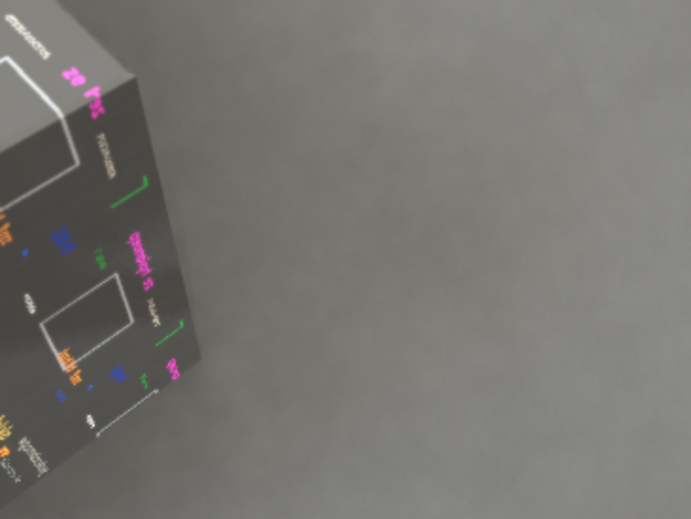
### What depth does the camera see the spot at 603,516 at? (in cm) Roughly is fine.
It's 21 cm away.

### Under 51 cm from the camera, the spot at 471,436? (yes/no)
Yes

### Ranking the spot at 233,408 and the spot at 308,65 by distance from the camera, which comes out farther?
My answer is the spot at 308,65.

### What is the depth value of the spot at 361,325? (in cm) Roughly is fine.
The camera is 23 cm from the spot at 361,325.

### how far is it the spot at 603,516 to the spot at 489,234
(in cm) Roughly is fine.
It's about 8 cm.

